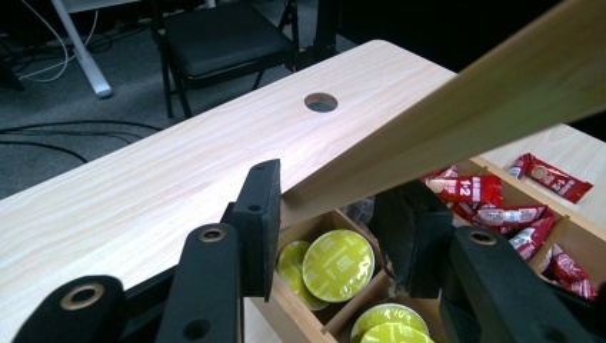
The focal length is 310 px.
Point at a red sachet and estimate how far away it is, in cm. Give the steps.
Pixel: (463, 189)
Edges: (462, 200), (465, 175)
Apparent size = √((465 − 462)² + (200 − 175)²) = 25 px
Real size ≈ 2.0 cm
Depth = focal length × real size ÷ apparent size = 310 × 2.0 ÷ 25 = 24.8 cm
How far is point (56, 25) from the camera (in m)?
1.64
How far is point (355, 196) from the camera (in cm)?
7.9
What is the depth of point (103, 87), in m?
1.45
